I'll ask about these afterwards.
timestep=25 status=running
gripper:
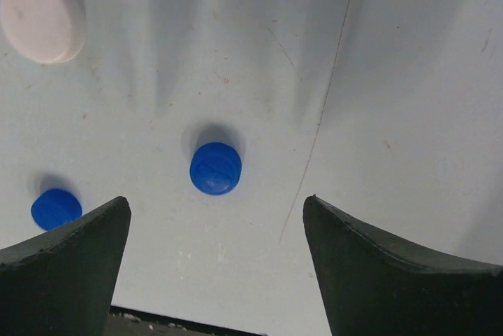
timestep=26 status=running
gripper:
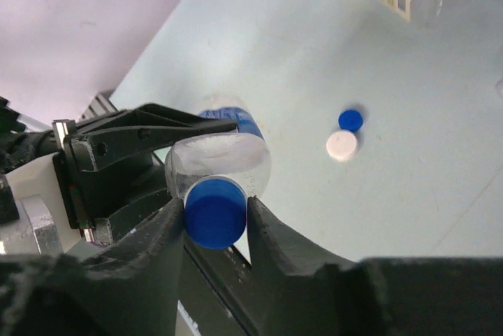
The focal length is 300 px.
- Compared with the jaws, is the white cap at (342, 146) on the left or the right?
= right
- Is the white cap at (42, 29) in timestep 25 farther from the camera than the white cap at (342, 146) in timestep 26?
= Nope
